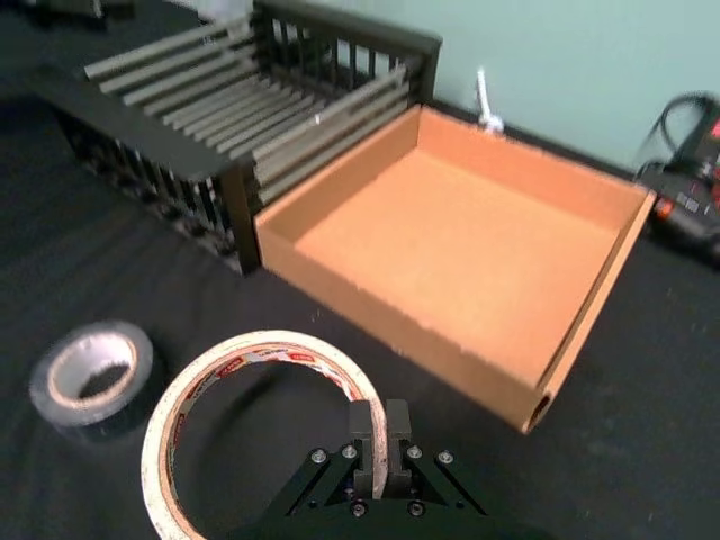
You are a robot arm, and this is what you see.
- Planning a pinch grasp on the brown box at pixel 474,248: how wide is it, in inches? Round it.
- 8 in
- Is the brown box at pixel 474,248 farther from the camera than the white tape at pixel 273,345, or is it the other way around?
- the brown box
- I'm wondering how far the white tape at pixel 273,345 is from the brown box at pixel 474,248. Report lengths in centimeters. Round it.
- 18 cm
